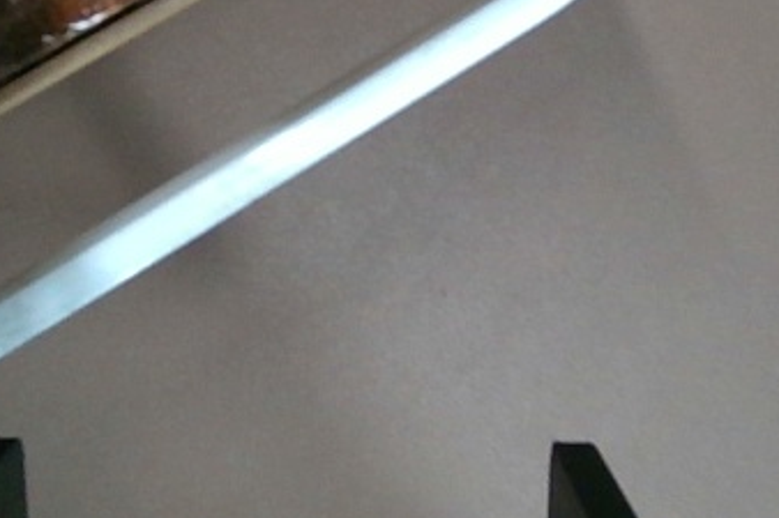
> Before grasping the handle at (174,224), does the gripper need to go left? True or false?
true
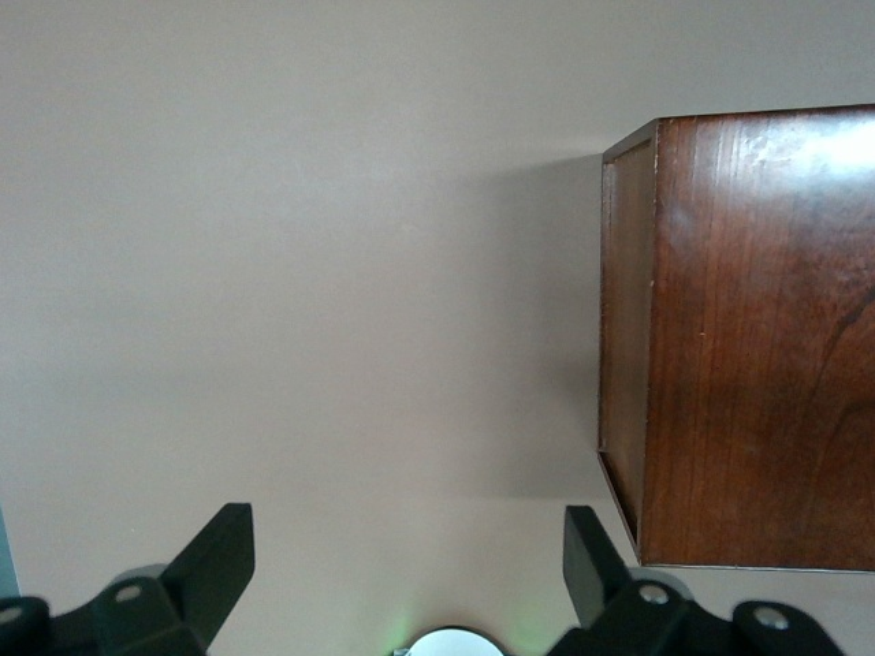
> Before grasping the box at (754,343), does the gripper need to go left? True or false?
false
